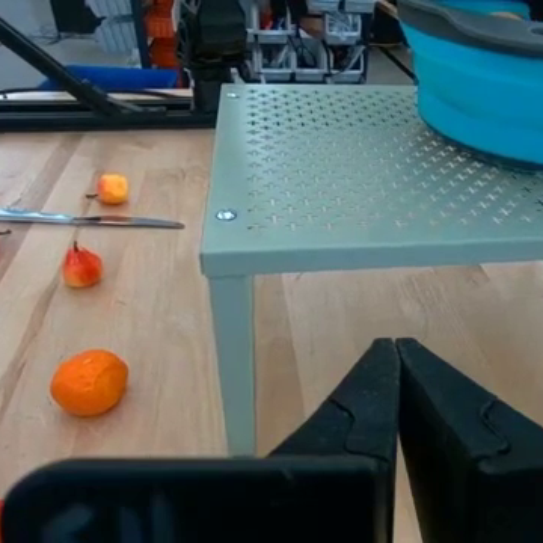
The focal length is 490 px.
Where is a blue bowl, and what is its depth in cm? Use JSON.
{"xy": [534, 95], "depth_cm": 22.3}
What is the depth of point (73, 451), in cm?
28.6
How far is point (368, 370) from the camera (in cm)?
8.6
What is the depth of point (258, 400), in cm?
32.4
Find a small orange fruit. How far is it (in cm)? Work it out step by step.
Position in the image: (89, 383)
Opposite edges: (88, 350), (88, 415)
Size in the image = 415 - 350 = 65 px
Physical size ≈ 4.0 cm
Distance from the camera = focal length · physical size / size in the image = 490 · 4.0 / 65 = 30.2 cm
